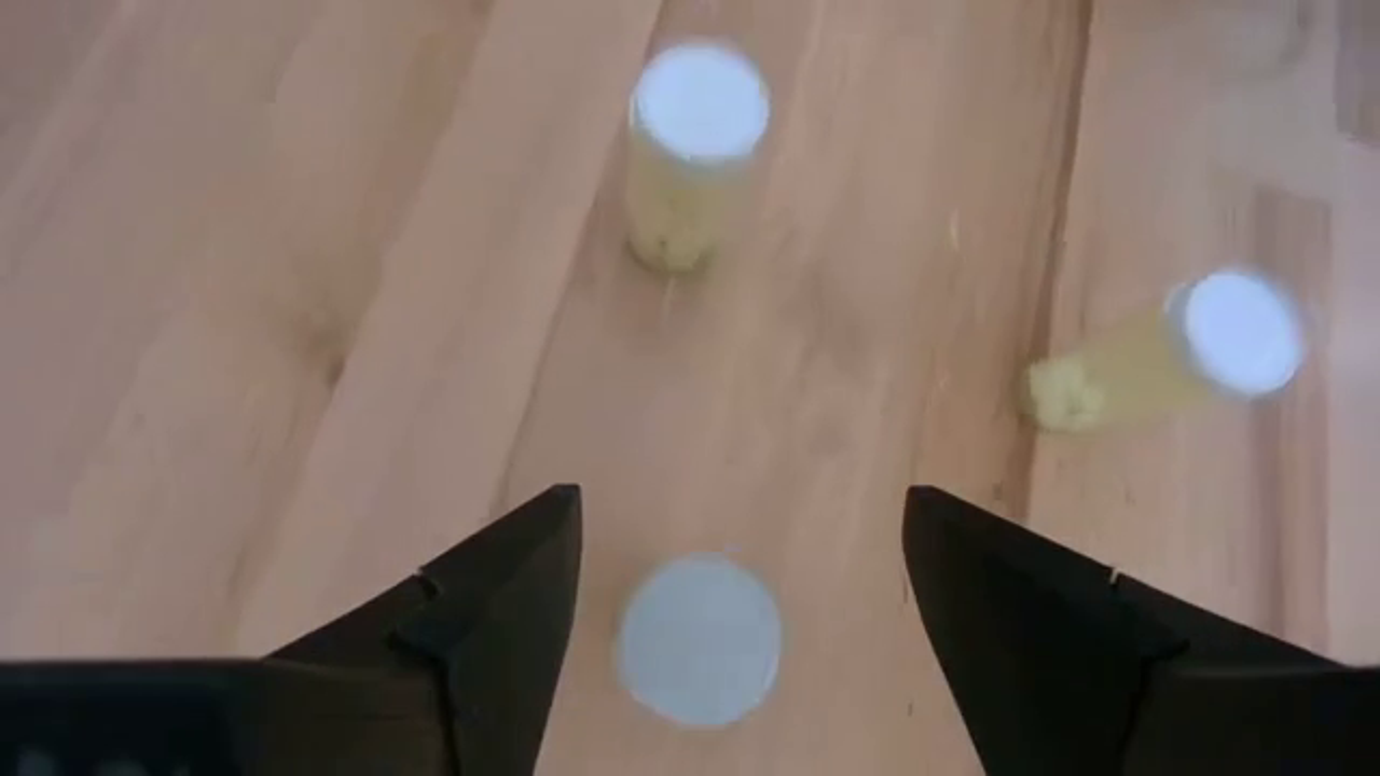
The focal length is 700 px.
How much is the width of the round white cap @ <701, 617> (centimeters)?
2.6 cm
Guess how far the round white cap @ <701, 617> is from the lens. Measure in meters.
0.113 m
